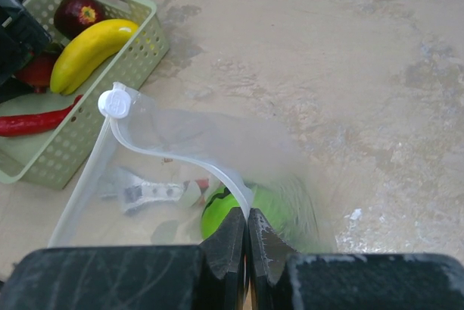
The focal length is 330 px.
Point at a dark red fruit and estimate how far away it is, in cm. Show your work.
Position in the image: (79, 13)
Opposite edges: (55, 26), (96, 0)
Size in the image = √((96 − 55)² + (26 − 0)²) = 49 px
Actual size ≈ 7.7 cm
Distance = focal length × actual size / size in the image = 330 × 7.7 / 49 = 51.9 cm
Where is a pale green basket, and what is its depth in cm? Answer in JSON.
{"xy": [39, 158], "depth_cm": 39.2}
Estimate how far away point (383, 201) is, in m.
0.391
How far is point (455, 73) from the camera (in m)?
0.444
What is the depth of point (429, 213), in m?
0.379
